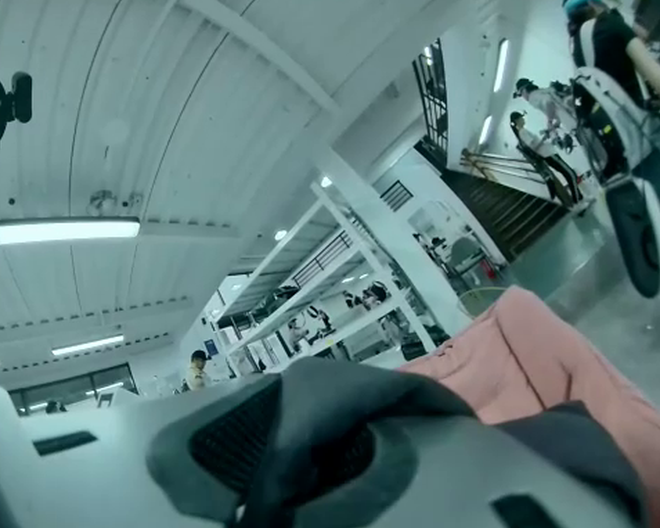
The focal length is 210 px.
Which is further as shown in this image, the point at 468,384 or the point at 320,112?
the point at 320,112

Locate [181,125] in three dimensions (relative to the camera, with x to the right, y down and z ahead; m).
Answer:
(-1.098, -1.110, 1.201)

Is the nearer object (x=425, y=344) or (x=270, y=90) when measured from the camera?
(x=425, y=344)

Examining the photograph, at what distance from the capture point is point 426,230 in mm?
6504

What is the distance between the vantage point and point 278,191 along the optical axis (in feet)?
7.63

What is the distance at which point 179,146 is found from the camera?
131.9 centimetres

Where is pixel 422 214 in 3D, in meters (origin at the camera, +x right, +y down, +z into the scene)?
(2.951, -1.558, 6.476)

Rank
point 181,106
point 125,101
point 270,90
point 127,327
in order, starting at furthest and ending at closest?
point 127,327 → point 270,90 → point 181,106 → point 125,101

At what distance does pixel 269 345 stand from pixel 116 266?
5687mm

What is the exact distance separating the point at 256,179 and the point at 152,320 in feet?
11.22

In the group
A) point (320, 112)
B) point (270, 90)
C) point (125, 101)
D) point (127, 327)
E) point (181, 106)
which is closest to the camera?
point (125, 101)

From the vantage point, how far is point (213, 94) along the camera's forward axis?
1.19 m

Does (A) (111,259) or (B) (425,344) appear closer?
(B) (425,344)

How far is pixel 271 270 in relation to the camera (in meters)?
1.97

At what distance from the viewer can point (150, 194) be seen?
144.1 centimetres

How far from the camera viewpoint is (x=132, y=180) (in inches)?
47.74

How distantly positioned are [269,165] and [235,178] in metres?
0.41

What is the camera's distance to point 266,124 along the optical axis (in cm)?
173.0

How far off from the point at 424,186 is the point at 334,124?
8.586 feet

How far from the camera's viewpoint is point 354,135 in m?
6.67

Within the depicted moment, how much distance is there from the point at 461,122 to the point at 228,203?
4.81 meters

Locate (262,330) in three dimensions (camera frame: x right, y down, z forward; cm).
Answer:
(-65.4, 66.0, 192.2)

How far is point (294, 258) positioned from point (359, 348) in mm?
1314
